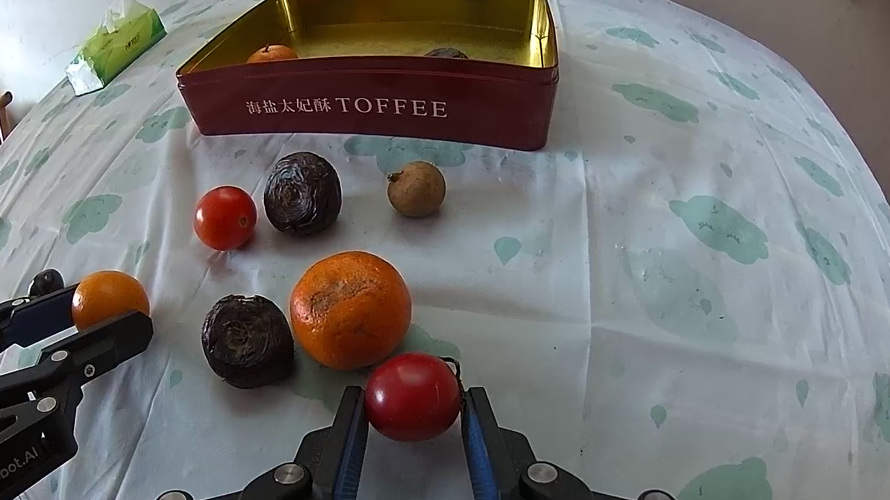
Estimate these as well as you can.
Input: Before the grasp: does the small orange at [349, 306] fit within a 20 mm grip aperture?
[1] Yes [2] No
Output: [2]
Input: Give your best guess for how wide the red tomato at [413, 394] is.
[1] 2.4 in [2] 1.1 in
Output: [2]
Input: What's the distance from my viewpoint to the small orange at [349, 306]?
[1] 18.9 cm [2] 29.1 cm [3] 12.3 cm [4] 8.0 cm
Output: [3]
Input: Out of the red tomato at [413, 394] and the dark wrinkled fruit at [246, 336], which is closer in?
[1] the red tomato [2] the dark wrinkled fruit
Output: [1]
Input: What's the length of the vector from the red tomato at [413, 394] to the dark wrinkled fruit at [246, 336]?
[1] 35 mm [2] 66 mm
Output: [2]
